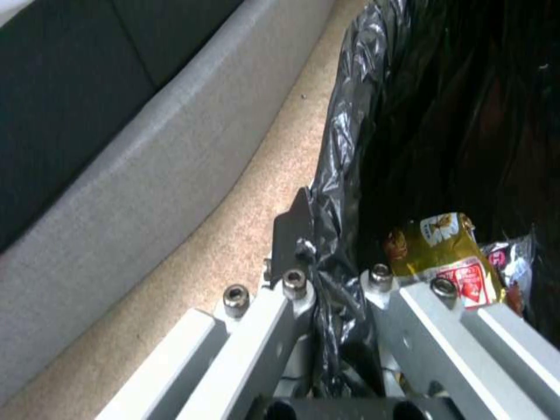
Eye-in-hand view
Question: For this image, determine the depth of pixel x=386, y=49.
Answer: around 0.141 m

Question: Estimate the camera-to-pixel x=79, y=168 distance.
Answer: around 0.343 m

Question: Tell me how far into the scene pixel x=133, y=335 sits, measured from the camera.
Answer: around 0.422 m

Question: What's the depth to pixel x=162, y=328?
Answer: around 0.418 m

